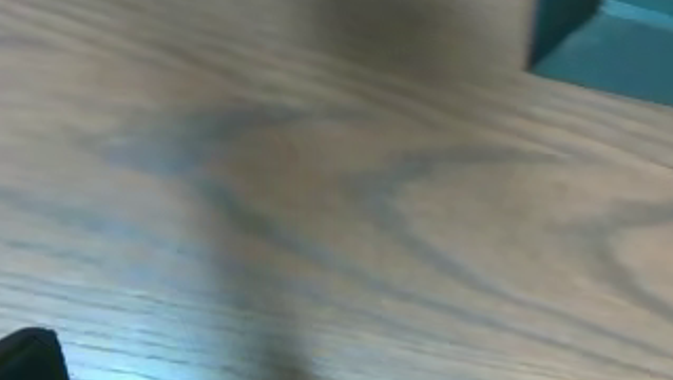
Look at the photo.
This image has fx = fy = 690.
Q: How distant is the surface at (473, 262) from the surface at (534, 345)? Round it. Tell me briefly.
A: roughly 5 cm
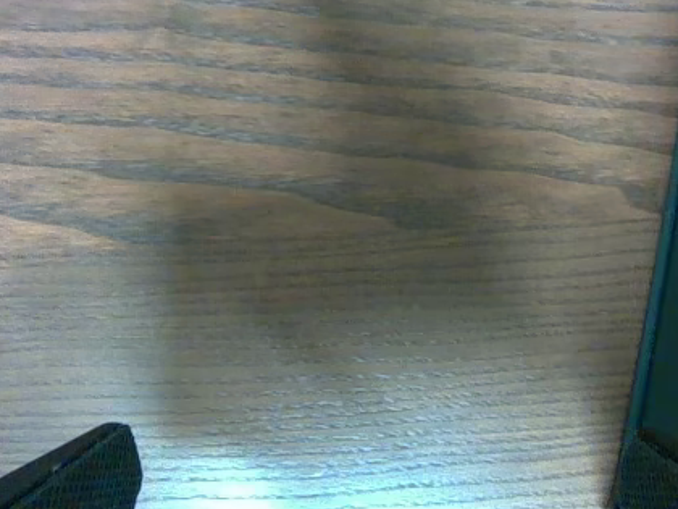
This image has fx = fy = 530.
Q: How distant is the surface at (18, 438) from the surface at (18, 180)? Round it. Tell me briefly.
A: roughly 8 cm
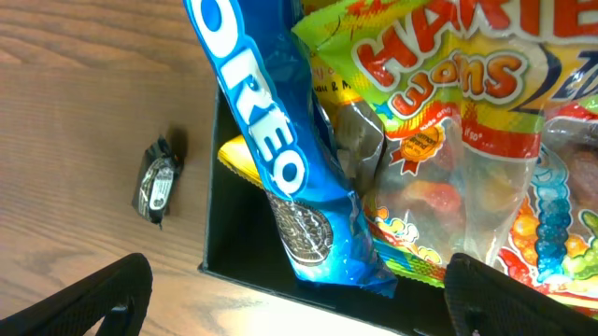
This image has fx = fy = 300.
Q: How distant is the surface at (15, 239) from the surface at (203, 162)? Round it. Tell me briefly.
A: roughly 26 cm
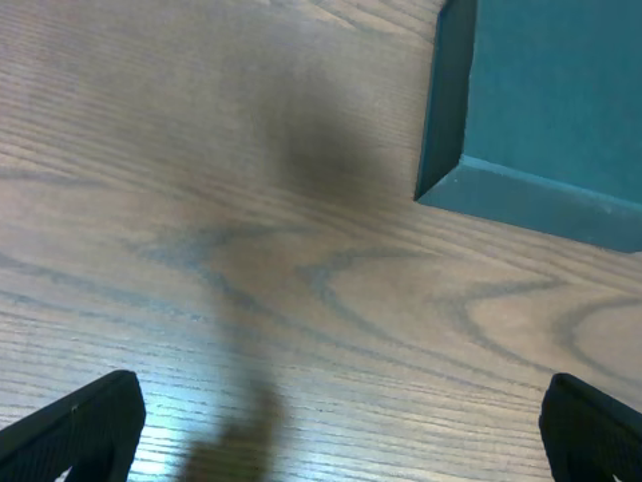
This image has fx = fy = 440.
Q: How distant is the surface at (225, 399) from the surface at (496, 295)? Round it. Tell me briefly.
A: roughly 21 cm
